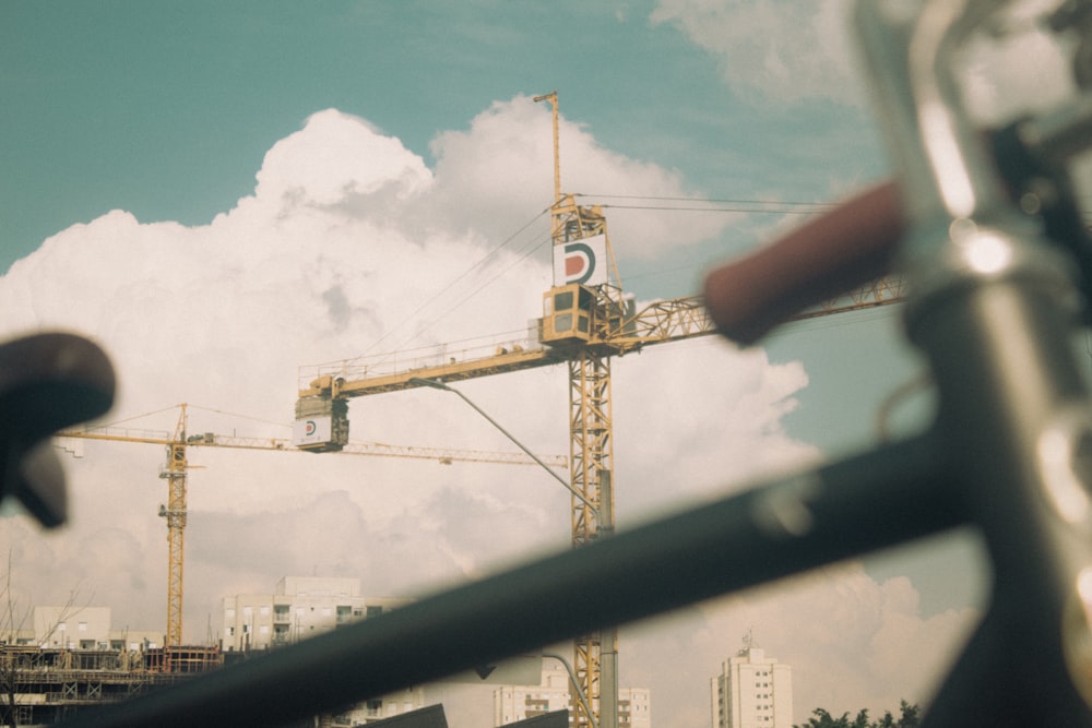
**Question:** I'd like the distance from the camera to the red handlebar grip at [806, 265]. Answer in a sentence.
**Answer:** Relative to the camera, the red handlebar grip at [806, 265] sits at a depth of 72.4 centimetres.

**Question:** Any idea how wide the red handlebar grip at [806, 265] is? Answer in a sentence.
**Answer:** From the image, the width of the red handlebar grip at [806, 265] is estimated at 3.4 centimetres.

